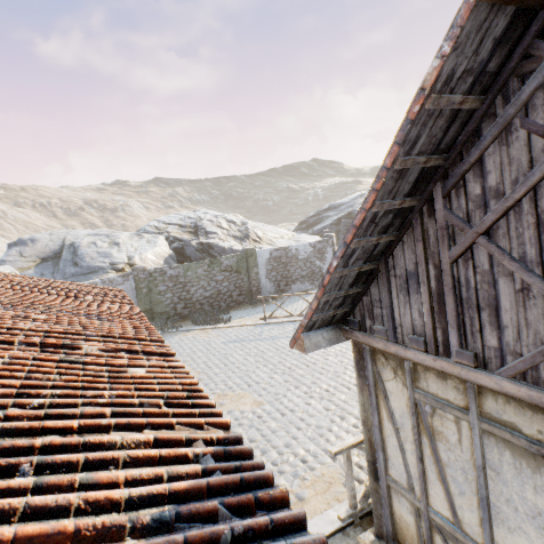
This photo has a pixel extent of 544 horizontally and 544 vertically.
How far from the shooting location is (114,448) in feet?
7.98

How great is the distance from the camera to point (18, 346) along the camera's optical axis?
3.93 m

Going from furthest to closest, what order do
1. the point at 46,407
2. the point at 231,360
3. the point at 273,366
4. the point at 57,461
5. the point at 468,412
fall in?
1. the point at 231,360
2. the point at 273,366
3. the point at 468,412
4. the point at 46,407
5. the point at 57,461

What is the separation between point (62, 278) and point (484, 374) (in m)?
19.9

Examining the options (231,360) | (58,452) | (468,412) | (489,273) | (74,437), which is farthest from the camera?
(231,360)

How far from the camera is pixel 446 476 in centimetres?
430

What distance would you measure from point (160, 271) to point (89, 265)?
152 inches

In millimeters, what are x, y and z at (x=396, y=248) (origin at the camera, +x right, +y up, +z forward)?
(1300, 263, 3896)

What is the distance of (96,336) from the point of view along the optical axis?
5.02 metres

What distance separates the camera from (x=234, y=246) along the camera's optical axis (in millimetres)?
24536

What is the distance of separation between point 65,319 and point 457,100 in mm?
5775

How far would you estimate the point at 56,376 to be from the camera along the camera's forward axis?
3250mm

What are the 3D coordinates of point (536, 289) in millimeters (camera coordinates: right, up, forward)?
(1935, -116, 2779)

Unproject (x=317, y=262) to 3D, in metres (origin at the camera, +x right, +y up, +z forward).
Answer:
(2.88, 0.72, 23.86)

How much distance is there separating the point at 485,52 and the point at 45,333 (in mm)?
5424

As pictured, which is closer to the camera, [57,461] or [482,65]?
[57,461]

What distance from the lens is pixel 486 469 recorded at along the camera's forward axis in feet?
12.5

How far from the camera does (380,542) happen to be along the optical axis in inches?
219

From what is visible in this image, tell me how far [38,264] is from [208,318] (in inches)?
416

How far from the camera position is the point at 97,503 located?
71.8 inches

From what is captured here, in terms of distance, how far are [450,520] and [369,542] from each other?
170cm

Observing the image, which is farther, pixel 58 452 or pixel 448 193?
pixel 448 193

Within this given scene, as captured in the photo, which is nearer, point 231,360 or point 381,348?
point 381,348
